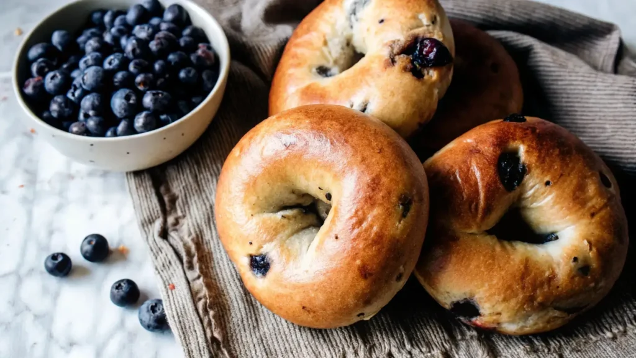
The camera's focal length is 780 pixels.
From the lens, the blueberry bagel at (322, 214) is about 39 centimeters away.
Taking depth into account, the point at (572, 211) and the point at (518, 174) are 3 centimeters apart.
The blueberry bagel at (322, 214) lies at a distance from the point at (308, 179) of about 3 centimeters.
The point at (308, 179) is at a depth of 37 centimeters.
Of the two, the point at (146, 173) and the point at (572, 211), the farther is the point at (146, 173).
